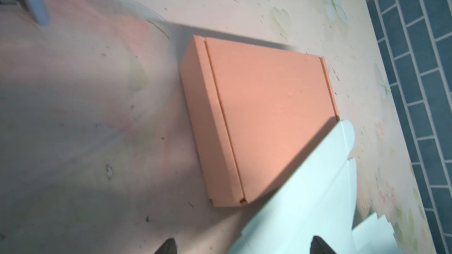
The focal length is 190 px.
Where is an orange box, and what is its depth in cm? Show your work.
Pixel: (262, 111)
Edges: (247, 44), (280, 186)
Size in the image = sqrt((280 - 247)^2 + (186 - 44)^2) = 146 px
Physical size: about 10.2 cm
Distance = focal length * physical size / size in the image = 190 * 10.2 / 146 = 13.3 cm
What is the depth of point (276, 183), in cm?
13.2
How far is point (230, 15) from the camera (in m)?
0.195
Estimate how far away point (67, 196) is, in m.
0.100
